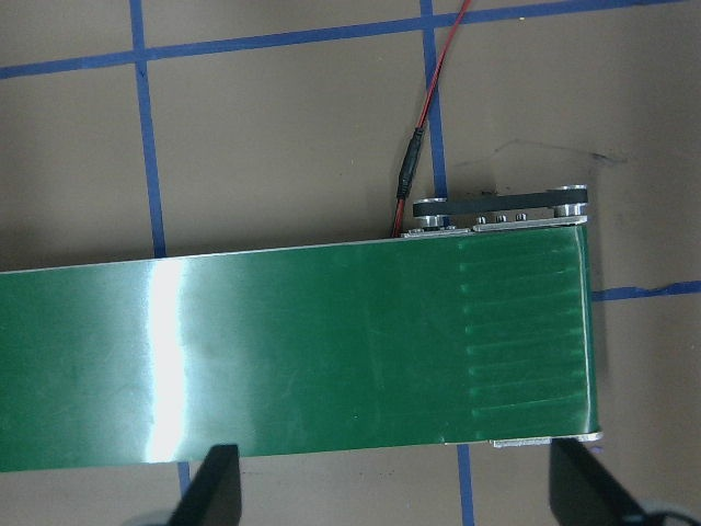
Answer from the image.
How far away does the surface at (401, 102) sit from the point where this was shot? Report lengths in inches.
About 17in from the camera.
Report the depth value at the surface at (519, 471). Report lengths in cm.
Depth: 44cm.
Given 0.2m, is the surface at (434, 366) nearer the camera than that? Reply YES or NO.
NO
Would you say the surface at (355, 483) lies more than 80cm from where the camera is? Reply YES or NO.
NO
